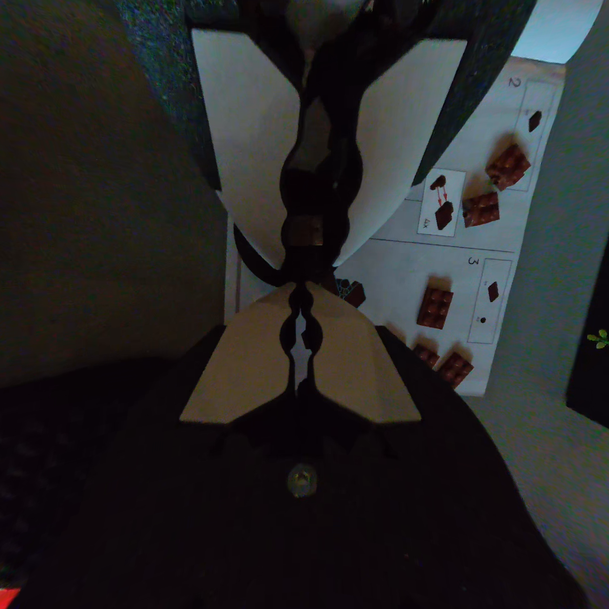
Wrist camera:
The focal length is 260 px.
From the viewpoint, point (164, 225) is farther than point (211, 419) by approximately 77 mm.
From the look of it, point (499, 133) is 144 mm from the camera.
The distance between the camera and point (19, 9) comes out to 119 mm.
Along the camera's viewing axis, point (372, 346) is 86 mm out.
